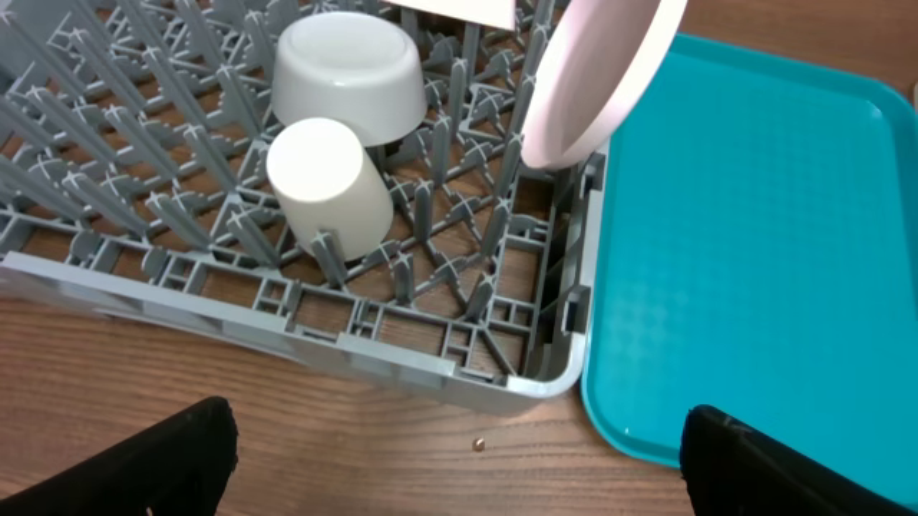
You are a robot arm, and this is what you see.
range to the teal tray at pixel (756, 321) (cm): 38
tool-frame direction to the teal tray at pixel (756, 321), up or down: down
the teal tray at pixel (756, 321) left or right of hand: right
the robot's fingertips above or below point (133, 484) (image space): above
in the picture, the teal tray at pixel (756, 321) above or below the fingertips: above
